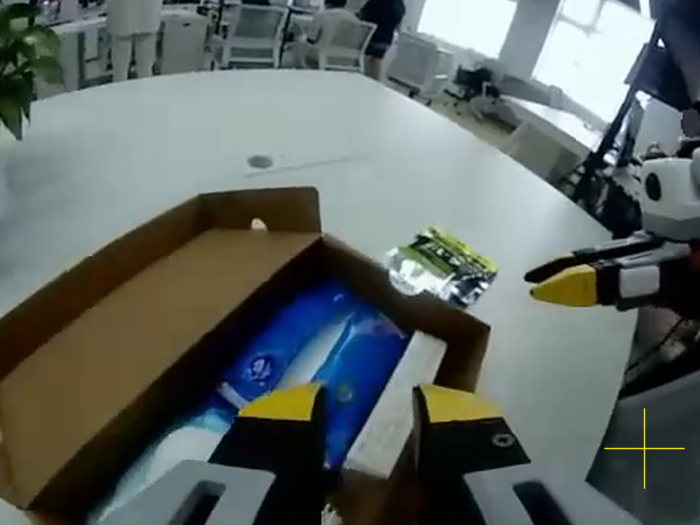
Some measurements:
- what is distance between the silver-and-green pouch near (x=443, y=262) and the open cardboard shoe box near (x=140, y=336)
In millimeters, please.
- 352 mm
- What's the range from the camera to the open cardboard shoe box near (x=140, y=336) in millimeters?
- 187 mm
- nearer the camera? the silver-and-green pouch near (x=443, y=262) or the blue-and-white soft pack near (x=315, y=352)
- the blue-and-white soft pack
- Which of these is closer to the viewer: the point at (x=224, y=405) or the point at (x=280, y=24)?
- the point at (x=224, y=405)
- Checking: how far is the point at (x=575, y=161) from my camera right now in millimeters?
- 2120 mm
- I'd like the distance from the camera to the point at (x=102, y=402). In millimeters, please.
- 136 mm
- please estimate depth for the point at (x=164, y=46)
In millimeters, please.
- 2127 mm
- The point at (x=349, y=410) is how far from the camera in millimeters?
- 207 mm
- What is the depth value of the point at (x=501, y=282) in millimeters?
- 424 mm
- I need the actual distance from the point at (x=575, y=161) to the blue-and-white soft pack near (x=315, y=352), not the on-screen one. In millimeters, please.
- 2728 mm
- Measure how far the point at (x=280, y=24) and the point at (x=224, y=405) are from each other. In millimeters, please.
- 3148 mm
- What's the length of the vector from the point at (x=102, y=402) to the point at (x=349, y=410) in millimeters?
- 153 mm
